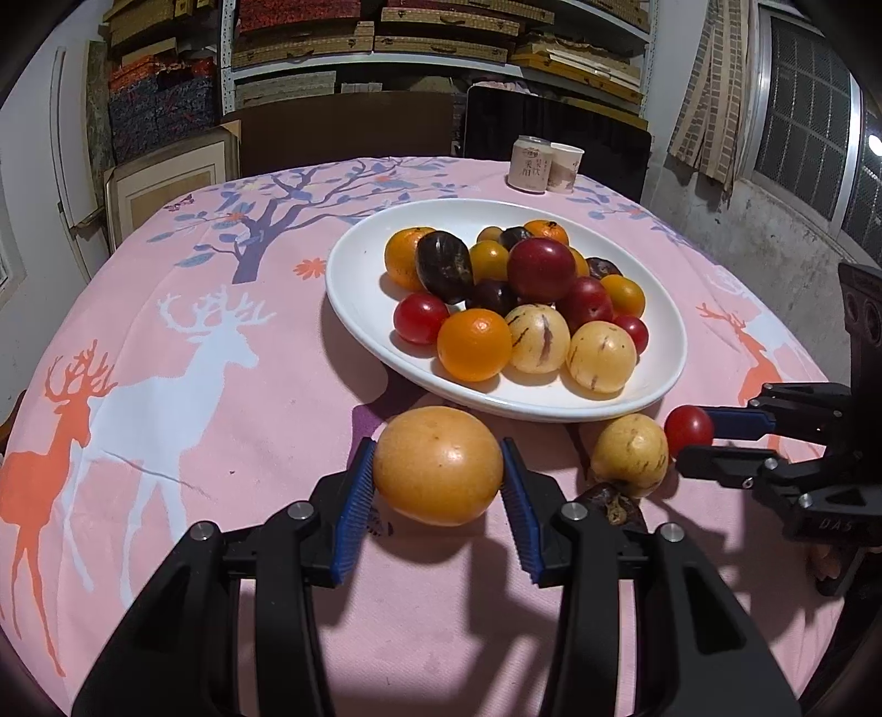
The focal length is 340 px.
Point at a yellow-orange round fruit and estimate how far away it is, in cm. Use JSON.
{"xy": [439, 465], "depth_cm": 9.8}
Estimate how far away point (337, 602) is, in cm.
10.3
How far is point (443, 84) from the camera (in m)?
1.045
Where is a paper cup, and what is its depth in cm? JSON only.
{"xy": [565, 167], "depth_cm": 46.8}
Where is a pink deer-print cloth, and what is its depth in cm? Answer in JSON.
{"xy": [182, 386], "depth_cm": 16.1}
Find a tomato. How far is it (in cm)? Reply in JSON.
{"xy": [688, 429], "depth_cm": 12.9}
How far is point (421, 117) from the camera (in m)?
1.062
